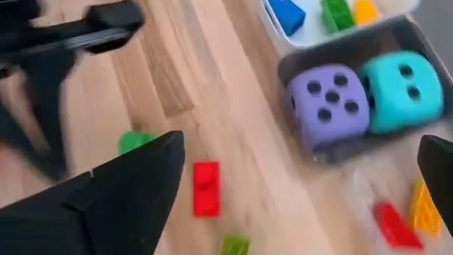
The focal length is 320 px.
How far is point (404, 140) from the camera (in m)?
0.439
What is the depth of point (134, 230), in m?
0.077
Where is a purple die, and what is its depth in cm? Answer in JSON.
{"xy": [325, 90], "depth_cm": 36.2}
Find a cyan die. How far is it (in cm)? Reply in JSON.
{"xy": [399, 78], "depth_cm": 37.5}
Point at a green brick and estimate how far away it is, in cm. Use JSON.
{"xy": [338, 19], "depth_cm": 44.4}
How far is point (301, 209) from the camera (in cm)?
39.6
